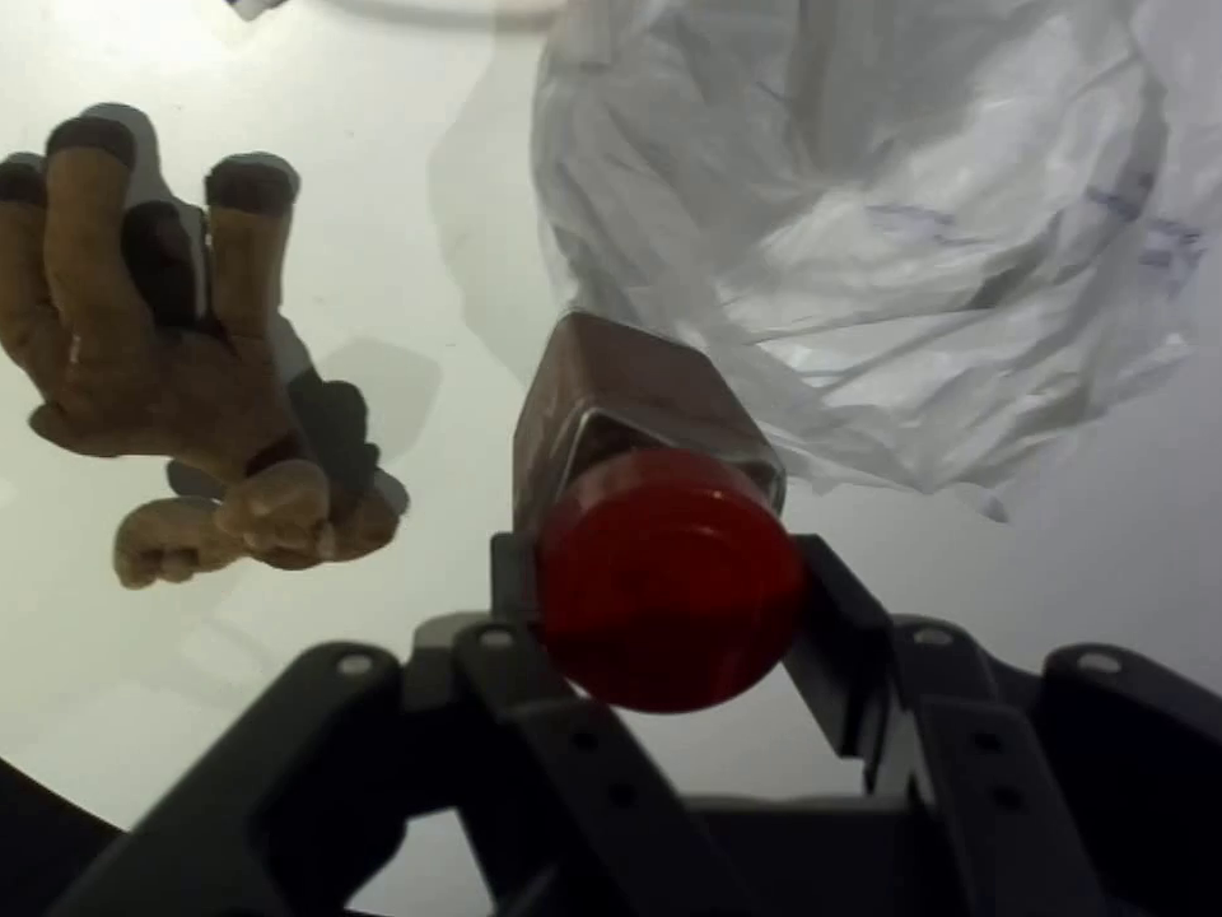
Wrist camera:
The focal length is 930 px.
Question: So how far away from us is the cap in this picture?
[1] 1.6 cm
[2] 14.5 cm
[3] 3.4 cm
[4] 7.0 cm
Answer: 2

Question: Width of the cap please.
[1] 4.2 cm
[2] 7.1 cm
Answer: 1

